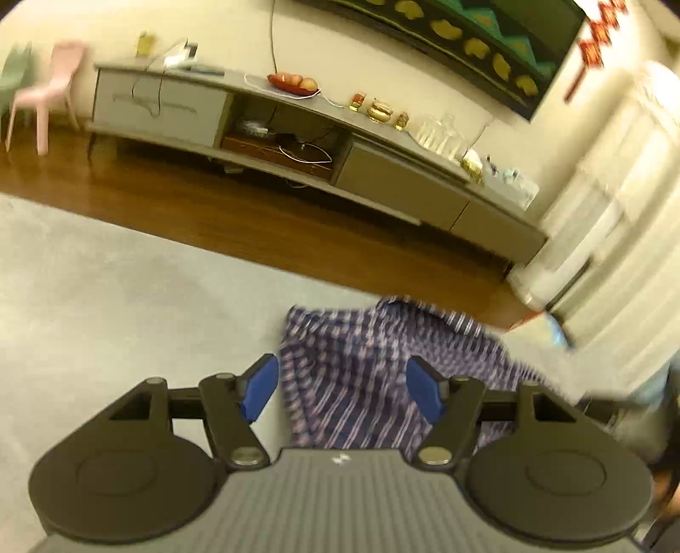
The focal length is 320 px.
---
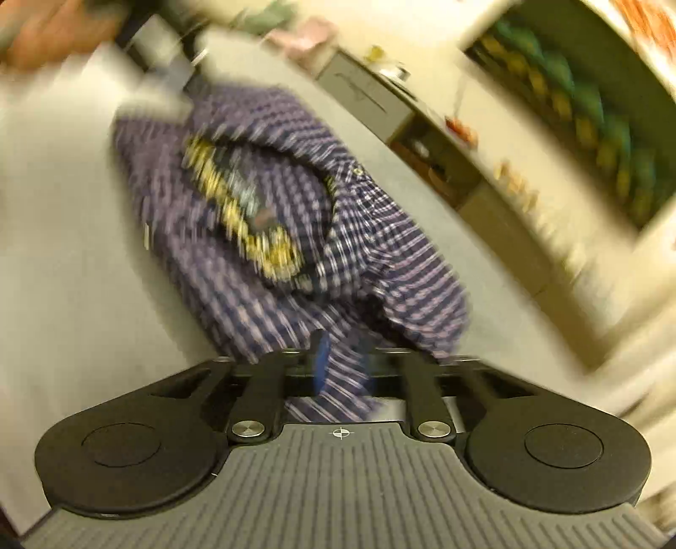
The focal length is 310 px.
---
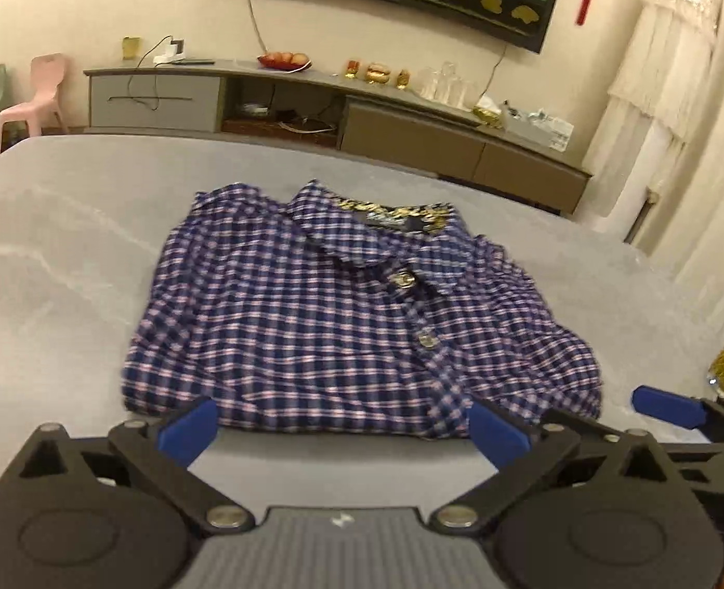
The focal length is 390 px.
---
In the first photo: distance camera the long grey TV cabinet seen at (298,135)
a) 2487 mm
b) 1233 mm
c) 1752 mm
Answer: b
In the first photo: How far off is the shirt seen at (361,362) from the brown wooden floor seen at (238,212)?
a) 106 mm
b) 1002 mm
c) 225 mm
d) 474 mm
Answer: b
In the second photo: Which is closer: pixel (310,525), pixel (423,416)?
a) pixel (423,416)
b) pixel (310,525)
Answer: b
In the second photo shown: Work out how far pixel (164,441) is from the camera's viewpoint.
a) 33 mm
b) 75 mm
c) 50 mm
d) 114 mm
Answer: c
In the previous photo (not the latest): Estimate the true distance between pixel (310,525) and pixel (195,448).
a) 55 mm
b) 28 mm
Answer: b
